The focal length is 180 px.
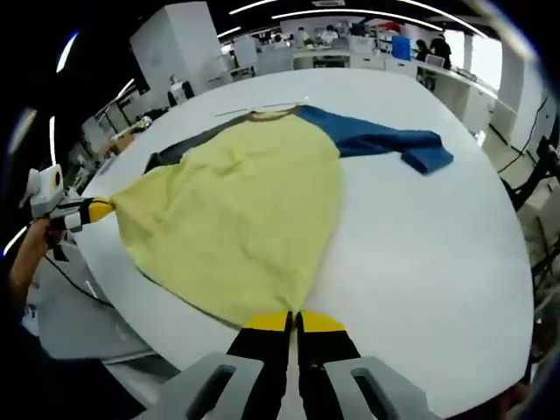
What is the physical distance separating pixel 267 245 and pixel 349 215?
0.301ft

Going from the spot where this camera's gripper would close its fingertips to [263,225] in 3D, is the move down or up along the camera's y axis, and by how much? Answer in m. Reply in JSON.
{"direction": "up", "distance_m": 0.056}

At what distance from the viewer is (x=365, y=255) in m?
0.164

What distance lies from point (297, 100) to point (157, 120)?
1178 mm

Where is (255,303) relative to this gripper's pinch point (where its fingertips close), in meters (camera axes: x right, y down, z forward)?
(-0.039, 0.008, 0.012)

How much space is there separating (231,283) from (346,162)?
0.691ft

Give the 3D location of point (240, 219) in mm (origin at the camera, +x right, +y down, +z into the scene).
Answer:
(-55, -7, 202)

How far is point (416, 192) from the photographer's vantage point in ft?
0.627

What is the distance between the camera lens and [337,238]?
0.592 feet

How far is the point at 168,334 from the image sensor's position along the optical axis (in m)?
0.151

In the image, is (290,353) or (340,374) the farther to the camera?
(290,353)

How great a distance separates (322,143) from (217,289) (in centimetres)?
24.9

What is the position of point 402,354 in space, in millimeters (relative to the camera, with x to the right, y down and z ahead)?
(95, 109, 106)

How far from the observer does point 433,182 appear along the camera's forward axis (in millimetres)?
194

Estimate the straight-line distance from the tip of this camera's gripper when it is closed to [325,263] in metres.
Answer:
0.051

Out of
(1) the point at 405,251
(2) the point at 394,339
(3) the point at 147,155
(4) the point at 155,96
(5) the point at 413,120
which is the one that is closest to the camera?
(2) the point at 394,339

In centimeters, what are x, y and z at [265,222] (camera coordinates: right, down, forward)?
(-2.6, -0.3, 19.7)

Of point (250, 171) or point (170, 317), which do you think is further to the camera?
point (250, 171)

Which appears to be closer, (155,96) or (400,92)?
(400,92)

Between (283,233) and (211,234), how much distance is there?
89 millimetres

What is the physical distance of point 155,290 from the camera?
18.4cm

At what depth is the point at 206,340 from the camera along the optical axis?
144 mm

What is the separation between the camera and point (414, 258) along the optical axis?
150mm

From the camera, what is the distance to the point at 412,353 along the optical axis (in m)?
0.104

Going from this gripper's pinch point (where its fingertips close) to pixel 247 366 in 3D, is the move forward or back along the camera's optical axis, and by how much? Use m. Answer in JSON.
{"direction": "back", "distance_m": 0.074}

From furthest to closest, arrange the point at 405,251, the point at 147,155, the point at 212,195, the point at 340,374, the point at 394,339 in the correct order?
the point at 147,155
the point at 212,195
the point at 405,251
the point at 394,339
the point at 340,374

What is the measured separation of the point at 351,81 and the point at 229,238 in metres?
0.668
